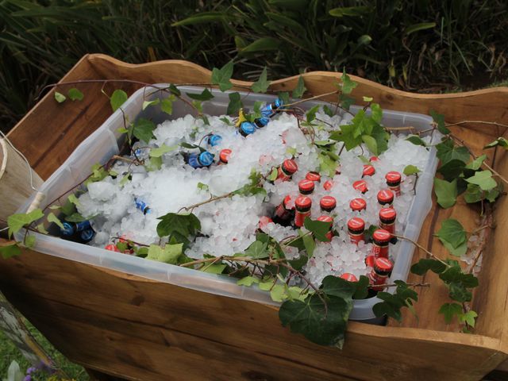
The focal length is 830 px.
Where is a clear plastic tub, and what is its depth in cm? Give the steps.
Position in the image: (195, 278)
Endpoints: (27, 202), (427, 208)
Size in the image = sqrt((427 - 27)**2 + (208 - 202)**2) = 400 px
Real size ~ 65.8 cm
Distance = focal length * real size / size in the image = 830 * 65.8 / 400 = 136.5 cm
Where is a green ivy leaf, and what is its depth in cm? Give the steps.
Position in the image: (317, 318)
Endpoints: (279, 312), (346, 324)
Size in the image = sqrt((346 - 279)**2 + (324 - 312)**2) = 68 px
Real size ~ 9.7 cm
Distance = focal length * real size / size in the image = 830 * 9.7 / 68 = 118.4 cm
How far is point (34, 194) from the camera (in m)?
1.432
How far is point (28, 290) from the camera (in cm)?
148.8
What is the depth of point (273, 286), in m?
1.211
